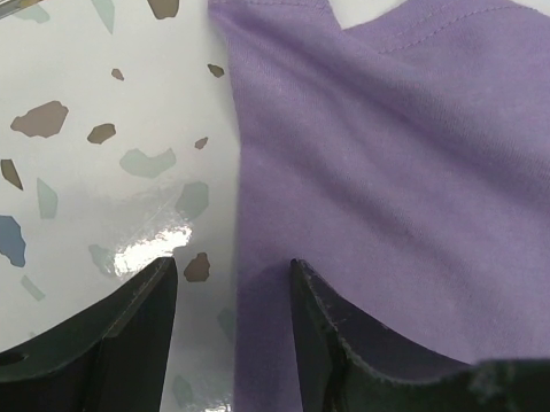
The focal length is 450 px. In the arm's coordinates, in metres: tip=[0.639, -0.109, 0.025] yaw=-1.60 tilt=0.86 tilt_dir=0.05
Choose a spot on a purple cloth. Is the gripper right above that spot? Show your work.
Purple cloth: at (428, 146)
Spot straight below the gripper: (234, 264)
Gap right in the image ≈ 0.066 m
Gap up in the image ≈ 0.040 m
Image right, in the arm's axes = (cos(yaw), sin(yaw)) = (cos(-1.60), sin(-1.60)) = (-0.029, -1.000)
Image up, in the arm's axes = (-sin(yaw), cos(yaw)) = (1.000, -0.029)
Move = gap right · image right + gap up · image up = 0.066 · (-0.029, -1.000) + 0.040 · (1.000, -0.029) = (0.038, -0.067) m
Goal = tip + move = (0.639, -0.109) + (0.038, -0.067) = (0.677, -0.176) m
Length of the move = √(0.038² + (-0.067)²) = 0.077 m
Lined up (within 0.02 m)? 0.077 ≥ 0.02, so no
